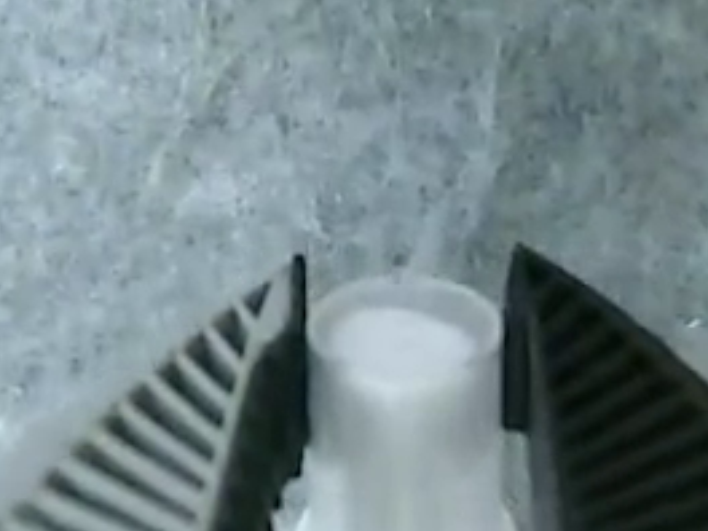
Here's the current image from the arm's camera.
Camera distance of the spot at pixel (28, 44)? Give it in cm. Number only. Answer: 19.3
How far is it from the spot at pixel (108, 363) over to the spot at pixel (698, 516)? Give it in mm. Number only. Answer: 118
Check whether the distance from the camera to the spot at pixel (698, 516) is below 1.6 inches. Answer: nope
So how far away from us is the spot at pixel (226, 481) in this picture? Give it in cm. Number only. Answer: 10.2
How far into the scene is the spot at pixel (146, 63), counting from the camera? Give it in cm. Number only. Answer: 19.2
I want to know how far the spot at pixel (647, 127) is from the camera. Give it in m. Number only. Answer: 0.188
